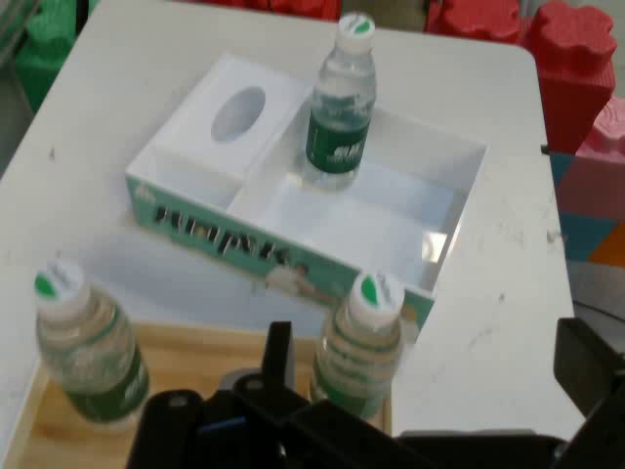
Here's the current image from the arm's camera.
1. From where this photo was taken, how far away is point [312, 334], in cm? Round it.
55 centimeters from the camera.
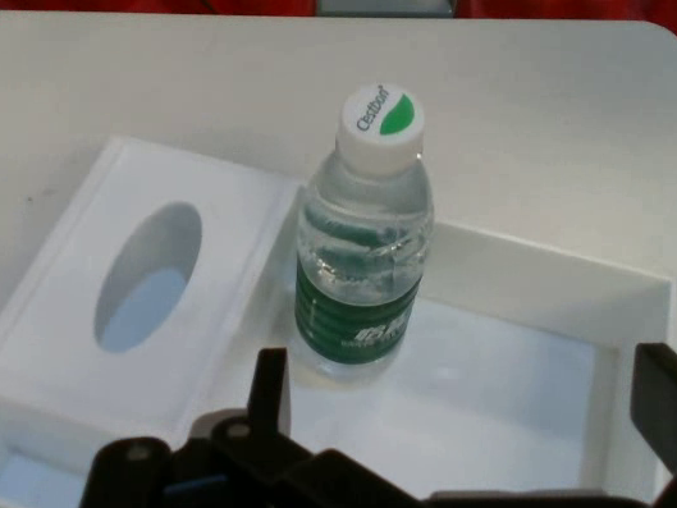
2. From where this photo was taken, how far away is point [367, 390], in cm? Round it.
43 centimeters from the camera.
